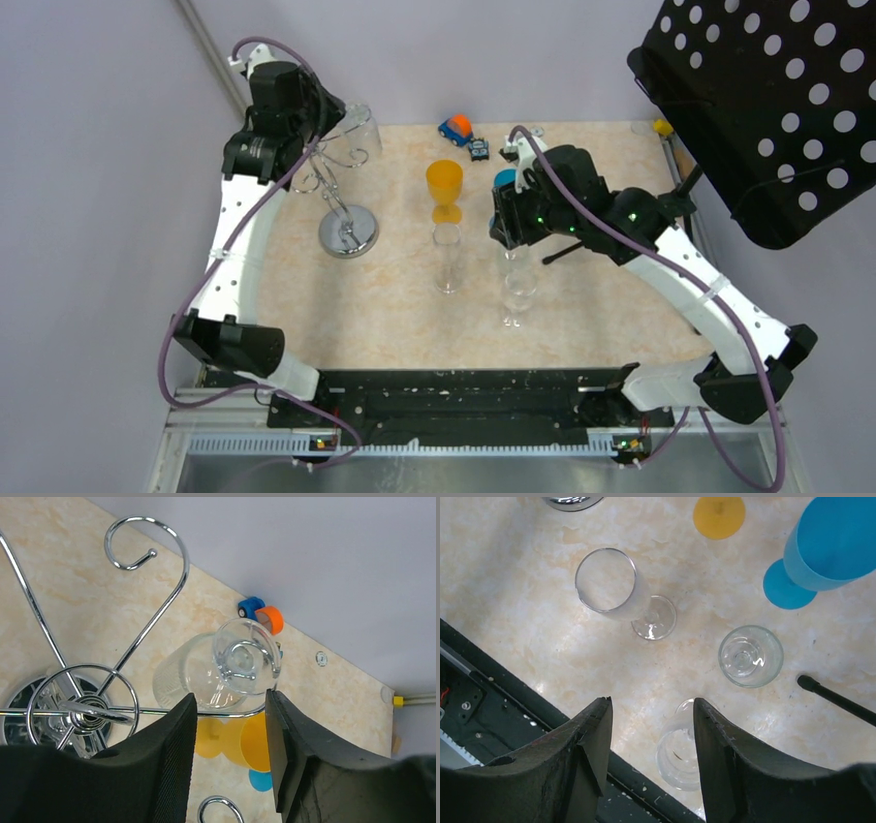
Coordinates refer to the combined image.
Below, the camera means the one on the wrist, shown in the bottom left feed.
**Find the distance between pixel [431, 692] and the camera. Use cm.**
83.8 cm.

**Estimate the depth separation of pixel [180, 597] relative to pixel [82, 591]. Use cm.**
8.8 cm.

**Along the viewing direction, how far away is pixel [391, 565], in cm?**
47.3 cm.

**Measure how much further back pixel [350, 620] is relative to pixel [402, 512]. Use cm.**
25.2 cm.

